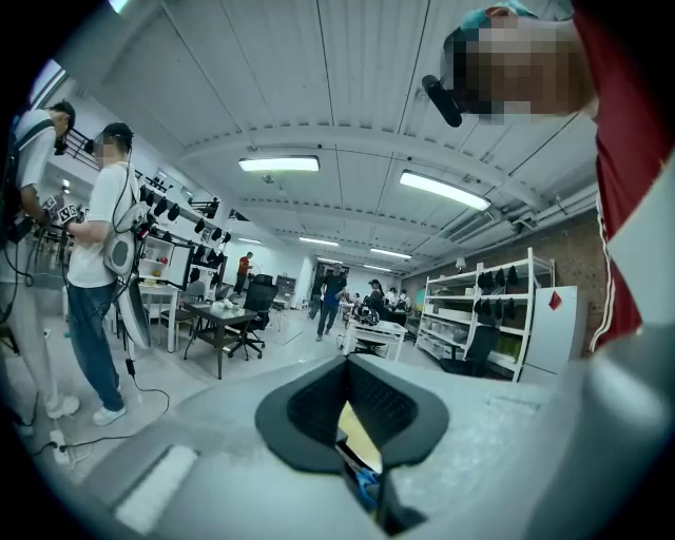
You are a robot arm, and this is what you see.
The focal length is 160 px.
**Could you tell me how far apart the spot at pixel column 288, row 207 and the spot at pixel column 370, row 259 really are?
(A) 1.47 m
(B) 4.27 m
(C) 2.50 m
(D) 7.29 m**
C

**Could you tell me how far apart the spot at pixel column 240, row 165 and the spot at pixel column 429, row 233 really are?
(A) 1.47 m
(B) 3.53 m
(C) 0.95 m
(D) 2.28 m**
B

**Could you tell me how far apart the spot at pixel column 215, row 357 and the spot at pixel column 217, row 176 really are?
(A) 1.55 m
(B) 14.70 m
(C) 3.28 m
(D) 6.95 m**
C

